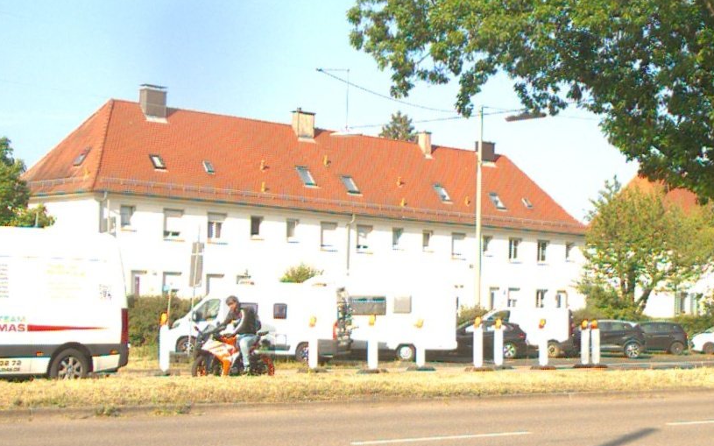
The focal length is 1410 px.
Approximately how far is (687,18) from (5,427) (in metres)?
16.5

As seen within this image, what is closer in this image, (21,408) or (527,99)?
(21,408)

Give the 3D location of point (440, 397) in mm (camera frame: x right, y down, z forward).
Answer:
(1310, 2610, 22095)

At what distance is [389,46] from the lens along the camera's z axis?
31.6 metres

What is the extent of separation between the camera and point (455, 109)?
33718mm

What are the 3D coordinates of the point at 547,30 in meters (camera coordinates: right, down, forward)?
(3.82, -3.68, 28.45)

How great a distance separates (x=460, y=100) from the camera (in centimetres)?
3367

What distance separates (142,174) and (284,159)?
1009 centimetres

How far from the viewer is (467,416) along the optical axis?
2031 centimetres

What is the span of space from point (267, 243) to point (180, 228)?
520 cm

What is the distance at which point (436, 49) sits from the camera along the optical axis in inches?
1136

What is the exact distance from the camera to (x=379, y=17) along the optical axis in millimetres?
32079

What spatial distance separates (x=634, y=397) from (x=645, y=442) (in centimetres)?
811

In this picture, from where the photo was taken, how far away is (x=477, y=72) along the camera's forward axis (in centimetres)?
3343

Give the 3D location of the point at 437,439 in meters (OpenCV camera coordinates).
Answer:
(0.96, 2.46, 16.80)

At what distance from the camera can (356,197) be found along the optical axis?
7737cm

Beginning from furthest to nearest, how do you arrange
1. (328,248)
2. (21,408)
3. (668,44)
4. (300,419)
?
1. (328,248)
2. (668,44)
3. (300,419)
4. (21,408)

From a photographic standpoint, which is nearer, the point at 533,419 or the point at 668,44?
the point at 533,419

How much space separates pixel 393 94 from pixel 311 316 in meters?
14.1

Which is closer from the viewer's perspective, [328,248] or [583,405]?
[583,405]

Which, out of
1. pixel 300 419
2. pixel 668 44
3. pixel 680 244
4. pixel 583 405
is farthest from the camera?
pixel 680 244

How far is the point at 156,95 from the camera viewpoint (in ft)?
238

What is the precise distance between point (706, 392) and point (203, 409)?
11.6 m
